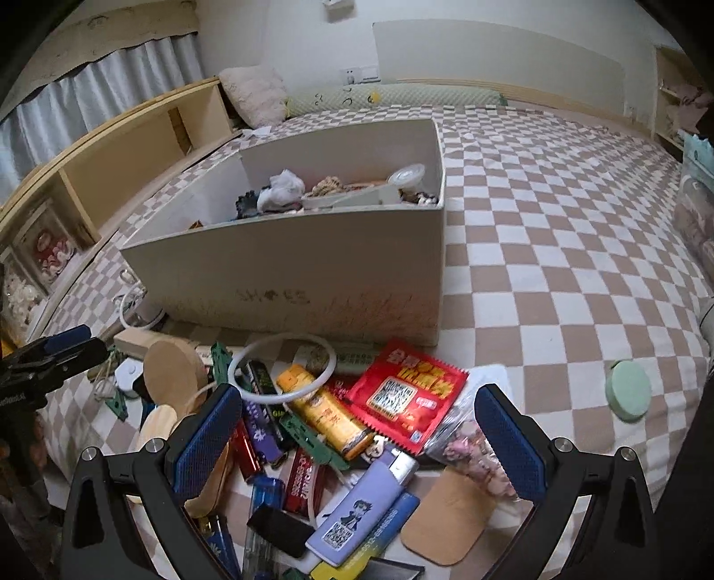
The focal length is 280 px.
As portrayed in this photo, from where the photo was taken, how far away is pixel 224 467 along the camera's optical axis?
14.2 cm

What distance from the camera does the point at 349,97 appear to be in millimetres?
866

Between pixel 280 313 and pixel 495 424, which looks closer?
pixel 495 424

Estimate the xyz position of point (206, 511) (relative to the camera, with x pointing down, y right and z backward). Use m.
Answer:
(0.129, -0.097, -0.118)

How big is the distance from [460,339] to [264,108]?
43.10 inches

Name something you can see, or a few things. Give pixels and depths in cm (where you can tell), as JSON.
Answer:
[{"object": "green disc", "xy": [627, 395]}, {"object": "cream cardboard box", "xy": [290, 277], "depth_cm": 17.5}, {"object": "red packet", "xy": [406, 397], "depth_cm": 16.6}, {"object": "purple lighter", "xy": [362, 509], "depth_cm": 11.6}, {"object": "orange lighter", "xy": [330, 415], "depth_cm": 15.9}, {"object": "white ring", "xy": [281, 366]}]

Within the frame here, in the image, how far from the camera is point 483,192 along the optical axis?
1.144 feet

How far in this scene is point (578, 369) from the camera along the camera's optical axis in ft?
0.522

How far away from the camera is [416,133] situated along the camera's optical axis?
0.976ft

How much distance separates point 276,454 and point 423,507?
0.321ft

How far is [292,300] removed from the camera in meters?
0.194

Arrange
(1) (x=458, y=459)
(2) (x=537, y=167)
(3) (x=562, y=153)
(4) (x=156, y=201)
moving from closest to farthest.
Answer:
(1) (x=458, y=459) < (2) (x=537, y=167) < (3) (x=562, y=153) < (4) (x=156, y=201)

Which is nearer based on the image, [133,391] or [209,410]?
[209,410]

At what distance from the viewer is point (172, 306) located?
0.826ft

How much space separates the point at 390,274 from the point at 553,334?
0.149 m

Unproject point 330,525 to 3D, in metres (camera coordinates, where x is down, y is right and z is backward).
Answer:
(0.116, -0.015, -0.112)

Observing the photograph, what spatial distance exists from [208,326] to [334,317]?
0.156 m

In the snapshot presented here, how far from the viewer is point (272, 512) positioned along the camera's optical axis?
4.49 inches
